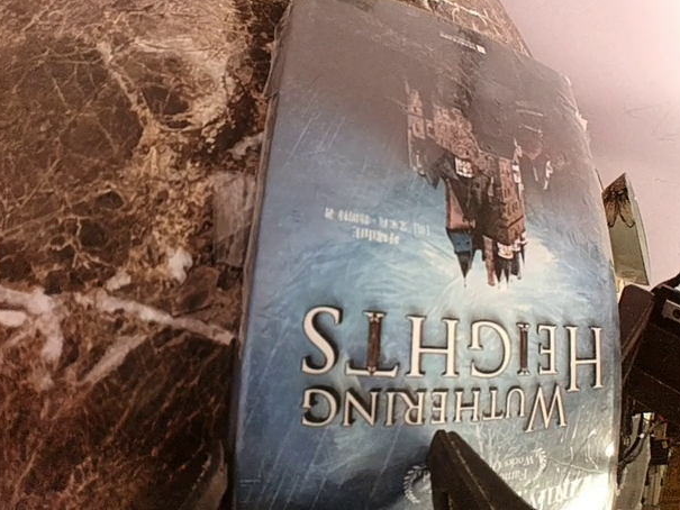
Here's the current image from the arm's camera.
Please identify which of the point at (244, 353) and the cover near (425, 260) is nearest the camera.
point at (244, 353)
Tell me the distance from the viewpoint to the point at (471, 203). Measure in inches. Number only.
4.7
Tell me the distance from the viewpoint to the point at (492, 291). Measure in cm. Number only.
11.3
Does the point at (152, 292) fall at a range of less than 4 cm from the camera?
No.
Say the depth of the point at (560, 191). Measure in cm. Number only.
14.0
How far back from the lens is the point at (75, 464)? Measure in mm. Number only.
70
